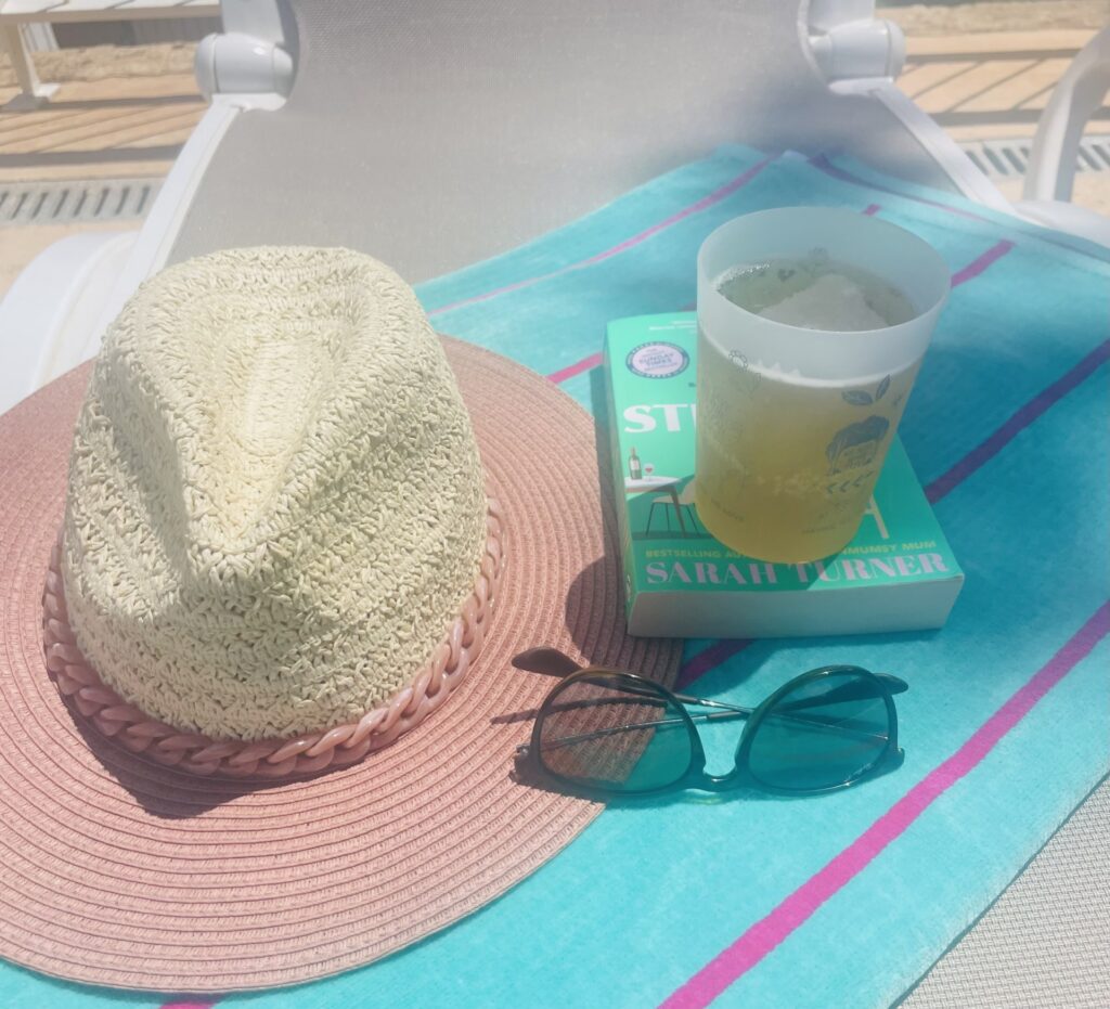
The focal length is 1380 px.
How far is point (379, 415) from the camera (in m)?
0.468
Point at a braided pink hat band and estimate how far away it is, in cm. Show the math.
Position in the image: (288, 748)
Edges: (73, 704), (468, 669)
Span in pixels = √((468 - 73)² + (704 - 669)²) = 397 px
True span ≈ 14.2 cm
Distance = focal length · true span / span in pixels = 1380 · 14.2 / 397 = 49.4 cm
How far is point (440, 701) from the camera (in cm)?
51.5
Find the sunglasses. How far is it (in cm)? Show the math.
Position in the image: (669, 745)
Edges: (533, 728), (895, 735)
Span in pixels = √((895 - 533)² + (735 - 728)²) = 362 px
True span ≈ 13.5 cm
Distance = focal length · true span / span in pixels = 1380 · 13.5 / 362 = 51.5 cm
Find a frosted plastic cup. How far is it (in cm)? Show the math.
Position in the image: (801, 384)
Edges: (761, 557), (844, 211)
Span in pixels = √((844 - 761)² + (557 - 211)²) = 356 px
True span ≈ 13.0 cm
Distance = focal length · true span / span in pixels = 1380 · 13.0 / 356 = 50.4 cm
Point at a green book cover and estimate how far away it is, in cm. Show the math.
Position in the image: (728, 579)
Edges: (611, 428), (941, 625)
Span in pixels = √((941 - 611)² + (625 - 428)²) = 384 px
True span ≈ 15.4 cm
Distance = focal length · true span / span in pixels = 1380 · 15.4 / 384 = 55.3 cm
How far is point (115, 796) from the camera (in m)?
0.487
